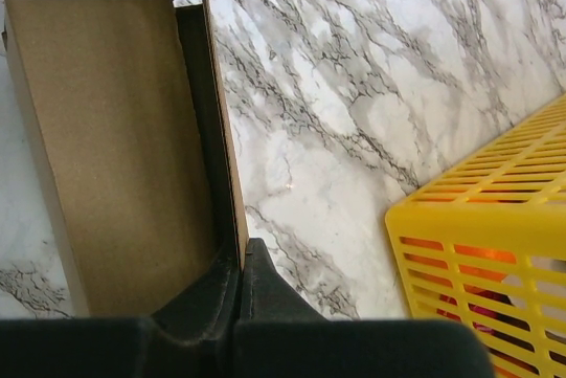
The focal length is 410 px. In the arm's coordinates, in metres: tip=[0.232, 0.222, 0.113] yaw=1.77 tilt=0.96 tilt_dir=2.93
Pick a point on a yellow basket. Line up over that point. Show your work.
Yellow basket: pixel (493, 241)
Going straight down, the gripper lands at: (165, 223)
Offset right in the image ≈ 0.159 m
Offset up in the image ≈ -0.012 m
Image right, in the arm's axes = (cos(yaw), sin(yaw)) = (cos(1.77), sin(1.77)) = (-0.198, 0.980)
Image up, in the arm's axes = (-sin(yaw), cos(yaw)) = (-0.980, -0.198)
Move = offset right · image right + offset up · image up = 0.159 · (-0.198, 0.980) + (-0.012) · (-0.980, -0.198) = (-0.020, 0.158) m
Goal = tip + move = (0.232, 0.222) + (-0.020, 0.158) = (0.212, 0.380) m
Distance to move = √((-0.020)² + 0.158²) = 0.159 m
Lined up before moving (within 0.02 m)? 0.159 ≥ 0.02, so no
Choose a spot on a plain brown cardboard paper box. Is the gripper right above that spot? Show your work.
Plain brown cardboard paper box: pixel (116, 74)
Going straight down, the gripper lands at: (165, 223)
Offset right in the image ≈ -0.044 m
Offset up in the image ≈ 0.057 m
Image right, in the arm's axes = (cos(yaw), sin(yaw)) = (cos(1.77), sin(1.77)) = (-0.198, 0.980)
Image up, in the arm's axes = (-sin(yaw), cos(yaw)) = (-0.980, -0.198)
Move = offset right · image right + offset up · image up = -0.044 · (-0.198, 0.980) + 0.057 · (-0.980, -0.198) = (-0.047, -0.054) m
Goal = tip + move = (0.232, 0.222) + (-0.047, -0.054) = (0.185, 0.168) m
Distance to move = √((-0.047)² + (-0.054)²) = 0.072 m
Lined up (within 0.02 m)? 0.072 ≥ 0.02, so no
